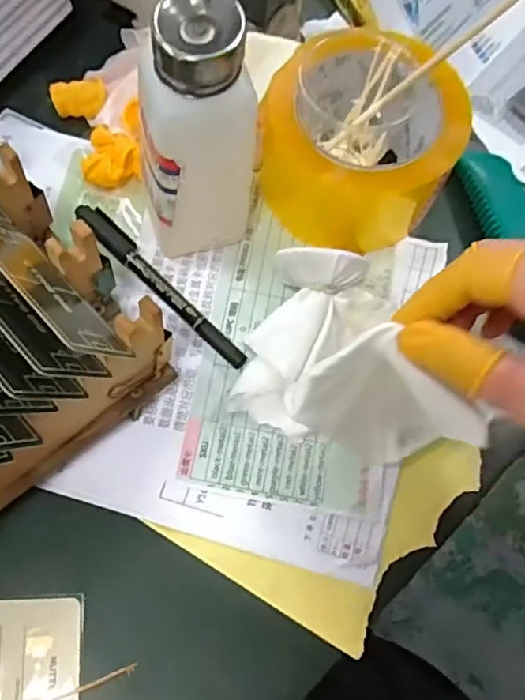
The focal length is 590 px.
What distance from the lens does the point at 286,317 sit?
332 millimetres

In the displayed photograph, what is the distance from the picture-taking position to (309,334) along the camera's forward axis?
0.333 metres

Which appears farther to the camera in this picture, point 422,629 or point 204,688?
point 422,629

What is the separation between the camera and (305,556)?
0.977 ft

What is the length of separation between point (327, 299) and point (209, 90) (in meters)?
0.119

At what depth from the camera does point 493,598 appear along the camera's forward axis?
1.019 metres

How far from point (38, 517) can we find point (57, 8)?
321mm

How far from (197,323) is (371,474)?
12.7 centimetres

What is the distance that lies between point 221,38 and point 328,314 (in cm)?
13.9

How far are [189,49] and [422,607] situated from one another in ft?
3.260

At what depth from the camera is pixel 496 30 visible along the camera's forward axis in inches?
18.09

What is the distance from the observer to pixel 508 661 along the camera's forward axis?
980 millimetres

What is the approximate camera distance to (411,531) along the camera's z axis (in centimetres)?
31.3

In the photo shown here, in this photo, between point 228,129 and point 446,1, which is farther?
point 446,1

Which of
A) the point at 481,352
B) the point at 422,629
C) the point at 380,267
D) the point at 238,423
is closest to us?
the point at 481,352

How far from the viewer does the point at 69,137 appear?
39.7cm

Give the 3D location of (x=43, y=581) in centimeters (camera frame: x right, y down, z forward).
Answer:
(-11.0, 11.7, 27.6)

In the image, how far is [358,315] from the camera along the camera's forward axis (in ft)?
1.140

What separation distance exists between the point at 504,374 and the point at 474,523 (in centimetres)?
93.8

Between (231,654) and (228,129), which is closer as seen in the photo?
(231,654)

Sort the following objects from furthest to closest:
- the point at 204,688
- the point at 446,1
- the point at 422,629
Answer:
1. the point at 422,629
2. the point at 446,1
3. the point at 204,688

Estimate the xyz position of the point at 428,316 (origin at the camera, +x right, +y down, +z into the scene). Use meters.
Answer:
(0.067, -0.012, 0.259)

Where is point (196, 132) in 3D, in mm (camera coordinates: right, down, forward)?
(-32, -100, 299)
